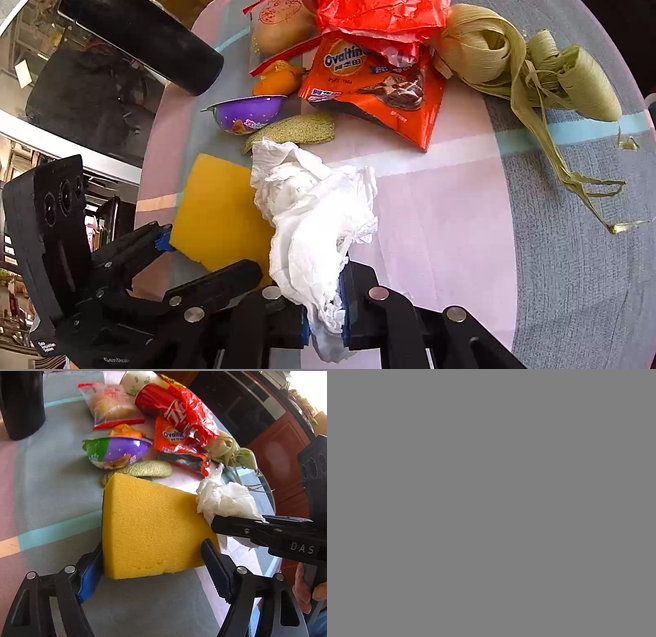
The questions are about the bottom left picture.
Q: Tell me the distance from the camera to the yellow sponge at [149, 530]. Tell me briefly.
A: Roughly 9.7 cm.
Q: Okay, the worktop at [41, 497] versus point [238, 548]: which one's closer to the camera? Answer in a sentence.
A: The nearer one is the worktop at [41, 497].
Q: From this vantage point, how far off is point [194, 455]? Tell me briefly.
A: Maybe 17.8 cm.
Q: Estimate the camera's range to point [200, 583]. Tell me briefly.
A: Maybe 14.3 cm.
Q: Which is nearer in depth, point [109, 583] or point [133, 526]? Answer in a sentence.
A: Point [133, 526] is nearer the lens.
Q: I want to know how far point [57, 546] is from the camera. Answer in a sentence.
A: It's roughly 10.4 cm from the lens.
